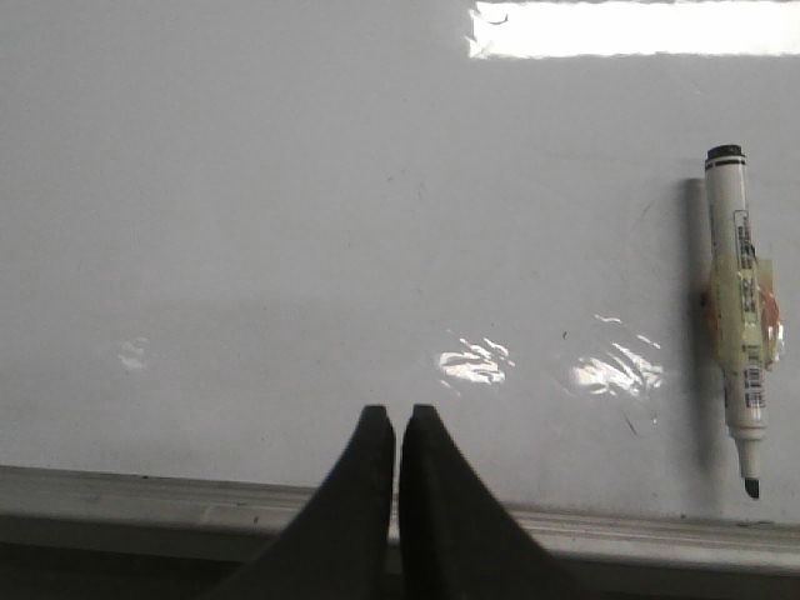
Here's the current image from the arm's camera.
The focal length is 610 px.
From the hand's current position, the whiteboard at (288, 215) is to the left.
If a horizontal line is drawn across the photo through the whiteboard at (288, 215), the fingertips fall below it.
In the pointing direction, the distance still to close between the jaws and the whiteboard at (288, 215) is 16 centimetres.
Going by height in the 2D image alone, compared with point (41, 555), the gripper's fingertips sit higher.
